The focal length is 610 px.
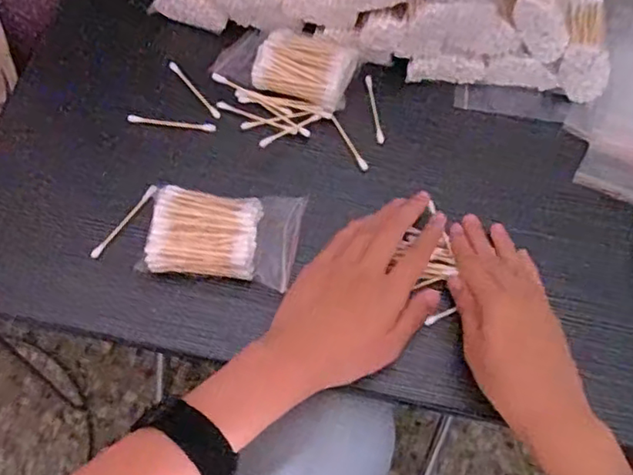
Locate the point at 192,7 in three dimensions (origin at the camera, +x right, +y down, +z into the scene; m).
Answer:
(-0.106, -0.194, 0.526)

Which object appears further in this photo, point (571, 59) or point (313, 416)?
point (571, 59)

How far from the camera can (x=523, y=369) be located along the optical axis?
36.2cm

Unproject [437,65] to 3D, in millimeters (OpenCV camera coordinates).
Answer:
(99, -140, 515)

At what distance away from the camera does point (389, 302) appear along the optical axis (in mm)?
392

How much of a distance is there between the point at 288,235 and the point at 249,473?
6.27 inches

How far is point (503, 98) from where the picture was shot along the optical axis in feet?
1.730

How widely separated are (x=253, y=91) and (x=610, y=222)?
0.977 ft

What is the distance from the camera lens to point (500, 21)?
0.483 meters

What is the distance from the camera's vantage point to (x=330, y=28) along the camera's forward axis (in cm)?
51.4

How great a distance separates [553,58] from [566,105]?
4.4 centimetres

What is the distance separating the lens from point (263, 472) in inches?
14.83

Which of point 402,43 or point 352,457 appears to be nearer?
point 352,457

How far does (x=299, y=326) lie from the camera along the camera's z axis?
377 millimetres

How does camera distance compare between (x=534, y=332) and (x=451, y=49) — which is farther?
(x=451, y=49)

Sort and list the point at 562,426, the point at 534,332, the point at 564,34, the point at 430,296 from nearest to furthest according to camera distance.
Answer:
the point at 562,426, the point at 534,332, the point at 430,296, the point at 564,34

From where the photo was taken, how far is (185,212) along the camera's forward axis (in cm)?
41.8

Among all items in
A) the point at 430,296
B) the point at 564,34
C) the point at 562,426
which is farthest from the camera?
the point at 564,34

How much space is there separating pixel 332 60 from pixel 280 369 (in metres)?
0.258

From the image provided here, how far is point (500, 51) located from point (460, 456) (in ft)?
1.910

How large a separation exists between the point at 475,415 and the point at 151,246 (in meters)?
0.242

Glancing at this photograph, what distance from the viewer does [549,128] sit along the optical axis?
513 mm

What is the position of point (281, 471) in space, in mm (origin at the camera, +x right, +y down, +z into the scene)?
(-22, 148, 376)
